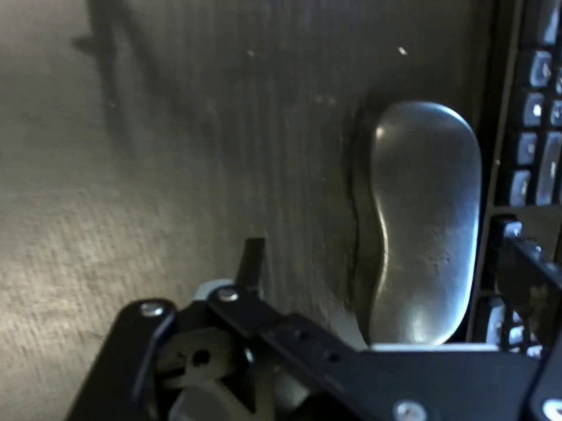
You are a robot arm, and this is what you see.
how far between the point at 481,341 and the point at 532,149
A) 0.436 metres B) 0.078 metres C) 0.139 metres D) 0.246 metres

C)

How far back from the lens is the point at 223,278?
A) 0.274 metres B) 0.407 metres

A)

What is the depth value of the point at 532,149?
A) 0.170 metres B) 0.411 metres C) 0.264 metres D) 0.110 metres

C)

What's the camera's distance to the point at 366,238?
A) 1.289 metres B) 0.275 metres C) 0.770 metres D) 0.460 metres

B)

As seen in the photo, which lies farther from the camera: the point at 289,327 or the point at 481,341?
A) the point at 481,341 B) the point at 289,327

A)

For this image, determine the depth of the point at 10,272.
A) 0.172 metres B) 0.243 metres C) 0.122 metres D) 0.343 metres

B)

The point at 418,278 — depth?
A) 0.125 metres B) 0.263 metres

B)

